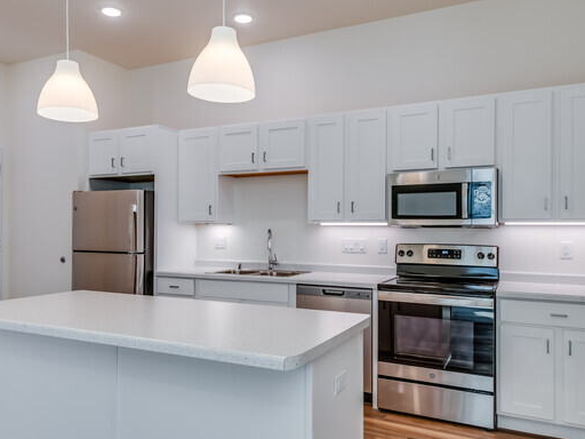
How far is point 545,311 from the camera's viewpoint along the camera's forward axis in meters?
3.04

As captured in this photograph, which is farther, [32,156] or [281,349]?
[32,156]

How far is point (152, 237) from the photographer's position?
14.1ft

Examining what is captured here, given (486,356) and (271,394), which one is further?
(486,356)

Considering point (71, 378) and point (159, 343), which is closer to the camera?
point (159, 343)

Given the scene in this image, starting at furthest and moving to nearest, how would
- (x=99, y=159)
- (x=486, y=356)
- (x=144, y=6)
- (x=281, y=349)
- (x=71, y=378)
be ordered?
(x=99, y=159) → (x=144, y=6) → (x=486, y=356) → (x=71, y=378) → (x=281, y=349)

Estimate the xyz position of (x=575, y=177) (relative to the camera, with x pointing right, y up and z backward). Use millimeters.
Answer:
(1777, 261, -3212)

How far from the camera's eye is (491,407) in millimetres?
3117

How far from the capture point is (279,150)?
160 inches

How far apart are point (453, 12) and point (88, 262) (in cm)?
370

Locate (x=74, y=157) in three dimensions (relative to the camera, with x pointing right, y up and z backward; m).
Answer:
(-2.07, 0.59, -4.57)

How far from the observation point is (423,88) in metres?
3.97

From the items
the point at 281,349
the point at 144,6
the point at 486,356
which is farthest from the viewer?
the point at 144,6

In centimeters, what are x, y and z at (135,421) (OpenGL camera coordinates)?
(-62, -80, -191)

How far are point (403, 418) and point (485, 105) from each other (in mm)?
2177

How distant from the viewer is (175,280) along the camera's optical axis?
4.20 meters

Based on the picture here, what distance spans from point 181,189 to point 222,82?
2525 mm

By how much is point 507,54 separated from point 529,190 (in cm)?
111

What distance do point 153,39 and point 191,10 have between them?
725mm

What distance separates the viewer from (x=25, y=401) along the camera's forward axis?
2156 millimetres

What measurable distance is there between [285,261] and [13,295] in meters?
2.95

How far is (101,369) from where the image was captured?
198 cm

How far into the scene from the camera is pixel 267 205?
4482 millimetres
